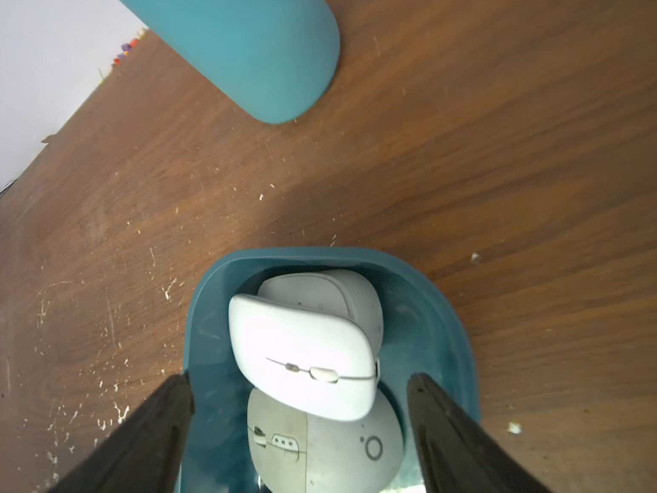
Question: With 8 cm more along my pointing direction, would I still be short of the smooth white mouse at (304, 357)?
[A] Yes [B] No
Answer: B

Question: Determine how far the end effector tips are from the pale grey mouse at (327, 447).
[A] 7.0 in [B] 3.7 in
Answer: B

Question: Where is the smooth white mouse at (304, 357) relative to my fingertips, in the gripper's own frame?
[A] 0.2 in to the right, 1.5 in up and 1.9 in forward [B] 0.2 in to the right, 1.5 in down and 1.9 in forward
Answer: B

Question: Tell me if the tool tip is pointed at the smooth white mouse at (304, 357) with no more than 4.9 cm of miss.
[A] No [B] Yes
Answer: B

